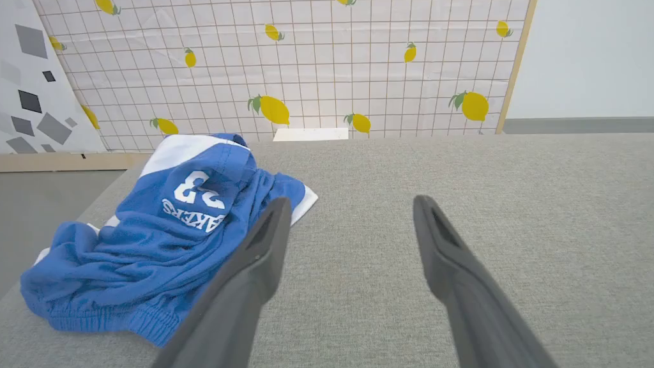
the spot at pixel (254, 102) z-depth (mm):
904
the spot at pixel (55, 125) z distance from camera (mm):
973
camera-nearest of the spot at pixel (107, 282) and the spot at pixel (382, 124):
spot at pixel (107, 282)
